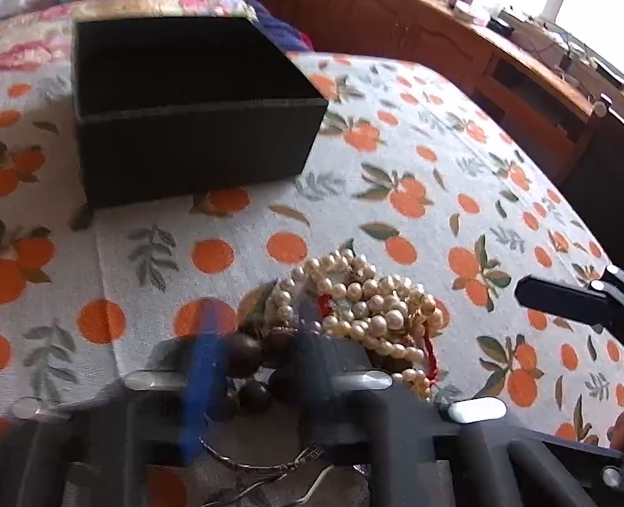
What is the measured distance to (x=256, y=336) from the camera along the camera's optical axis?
6.30 inches

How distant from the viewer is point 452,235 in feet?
0.809

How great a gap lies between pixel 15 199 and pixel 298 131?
0.159 metres

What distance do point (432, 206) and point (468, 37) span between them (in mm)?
1213

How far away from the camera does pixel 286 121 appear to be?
0.606ft

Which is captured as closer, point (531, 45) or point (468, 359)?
point (468, 359)

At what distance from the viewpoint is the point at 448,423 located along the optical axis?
0.072m

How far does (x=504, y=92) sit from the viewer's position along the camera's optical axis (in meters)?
1.104

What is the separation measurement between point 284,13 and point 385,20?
70.3 cm

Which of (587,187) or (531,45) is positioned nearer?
(587,187)

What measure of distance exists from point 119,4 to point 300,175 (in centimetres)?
125.3

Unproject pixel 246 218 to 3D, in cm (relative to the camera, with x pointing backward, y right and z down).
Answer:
(-19.9, -3.5, -1.8)

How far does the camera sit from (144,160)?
16.0cm

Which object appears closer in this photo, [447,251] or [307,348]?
[307,348]

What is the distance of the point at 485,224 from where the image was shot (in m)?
0.268

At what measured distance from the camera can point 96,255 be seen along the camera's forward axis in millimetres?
156

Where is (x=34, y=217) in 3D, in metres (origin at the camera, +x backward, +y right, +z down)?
(-0.154, -0.138, -0.015)

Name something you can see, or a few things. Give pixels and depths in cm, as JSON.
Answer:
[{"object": "open black box", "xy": [191, 108], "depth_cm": 15.2}, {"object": "folded floral quilt", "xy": [34, 46], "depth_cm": 72.5}]
